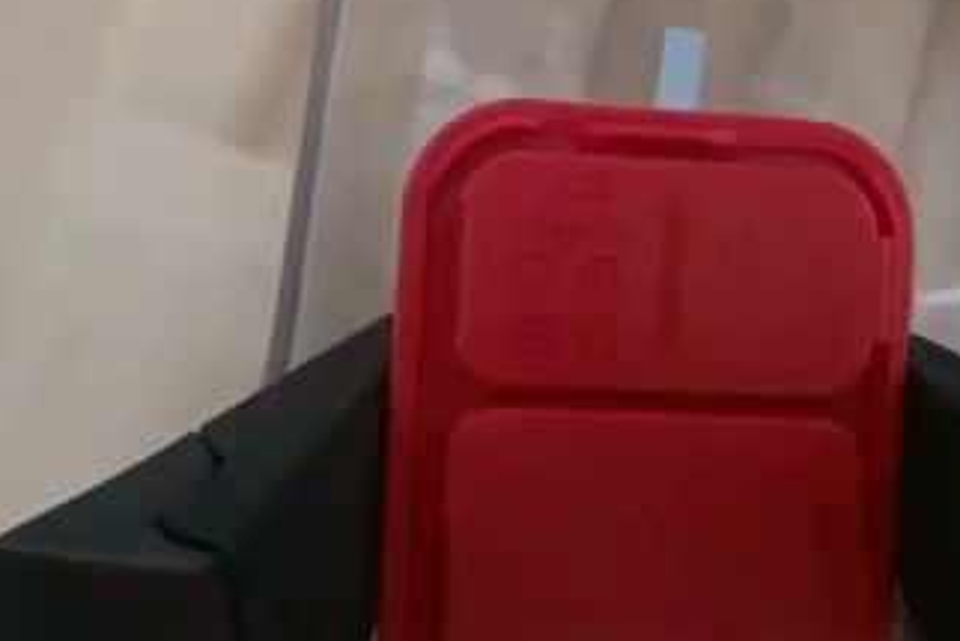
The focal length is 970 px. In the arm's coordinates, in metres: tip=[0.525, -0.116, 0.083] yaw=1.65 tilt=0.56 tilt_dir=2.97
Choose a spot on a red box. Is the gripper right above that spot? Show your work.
Red box: at (660, 257)
Spot straight below the gripper: (656, 351)
Error right in the image ≈ -0.005 m
Error up in the image ≈ 0.008 m
Image right, in the arm's axes = (cos(yaw), sin(yaw)) = (cos(1.65), sin(1.65)) = (-0.079, 0.997)
Image up, in the arm's axes = (-sin(yaw), cos(yaw)) = (-0.997, -0.079)
Move = error right × image right + error up × image up = -0.005 × (-0.079, 0.997) + 0.008 × (-0.997, -0.079) = (-0.008, -0.006) m
Goal = tip + move = (0.525, -0.116) + (-0.008, -0.006) = (0.517, -0.122) m
Length of the move = √((-0.008)² + (-0.006)²) = 0.010 m
Lined up (within 0.02 m)? 0.010 < 0.02, so yes
